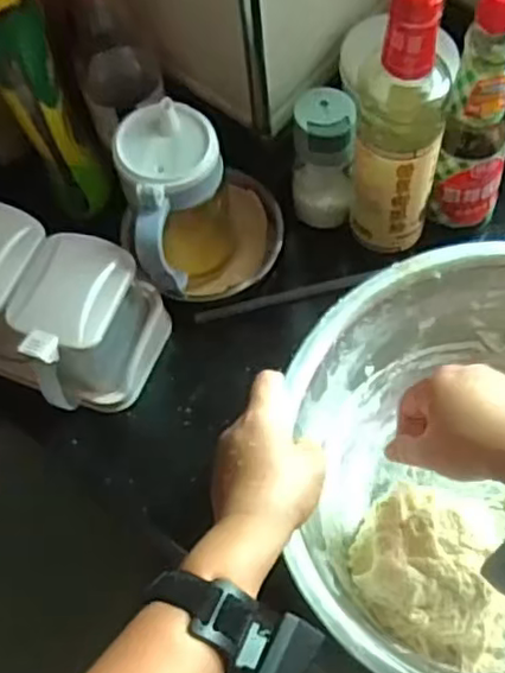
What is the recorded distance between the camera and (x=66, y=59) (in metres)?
0.663

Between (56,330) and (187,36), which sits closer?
(56,330)

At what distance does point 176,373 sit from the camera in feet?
2.095

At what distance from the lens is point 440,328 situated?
58.5 cm

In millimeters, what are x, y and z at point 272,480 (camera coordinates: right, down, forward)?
(12, 89, 436)

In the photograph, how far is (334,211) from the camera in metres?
0.671

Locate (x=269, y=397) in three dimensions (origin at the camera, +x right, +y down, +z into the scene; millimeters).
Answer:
(13, 43, 488)

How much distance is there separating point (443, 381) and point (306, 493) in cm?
11.0

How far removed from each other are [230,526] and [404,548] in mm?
139

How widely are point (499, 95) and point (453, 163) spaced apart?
6.2cm

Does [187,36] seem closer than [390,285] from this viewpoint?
No

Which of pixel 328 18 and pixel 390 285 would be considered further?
pixel 328 18

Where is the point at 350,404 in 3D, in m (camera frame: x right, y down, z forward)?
(0.079, 0.056, 0.572)

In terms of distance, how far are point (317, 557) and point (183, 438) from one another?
173 mm

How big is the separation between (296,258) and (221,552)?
40.8cm

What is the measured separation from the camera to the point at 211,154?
22.83 inches

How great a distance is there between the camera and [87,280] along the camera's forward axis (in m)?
0.580

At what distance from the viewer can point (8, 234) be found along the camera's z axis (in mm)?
594

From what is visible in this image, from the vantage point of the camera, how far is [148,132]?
0.589m

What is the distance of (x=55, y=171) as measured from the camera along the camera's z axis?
2.166 feet

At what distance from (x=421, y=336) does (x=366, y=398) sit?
0.067 metres
